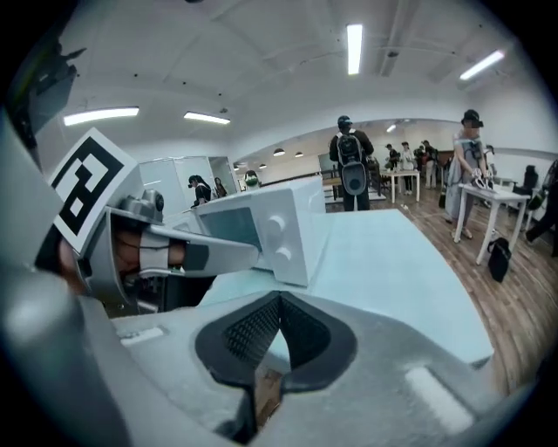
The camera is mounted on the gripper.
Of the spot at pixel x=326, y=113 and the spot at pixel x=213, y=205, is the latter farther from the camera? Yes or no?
No.
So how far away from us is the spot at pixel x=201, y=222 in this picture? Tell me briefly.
Maybe 473 mm.
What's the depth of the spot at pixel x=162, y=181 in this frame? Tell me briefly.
It's 2412 mm away.
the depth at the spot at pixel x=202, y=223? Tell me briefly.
I'd say 476 mm.
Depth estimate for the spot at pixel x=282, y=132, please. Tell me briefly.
Depth: 3394 mm.
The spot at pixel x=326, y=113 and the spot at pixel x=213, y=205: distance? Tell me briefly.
~4000 mm
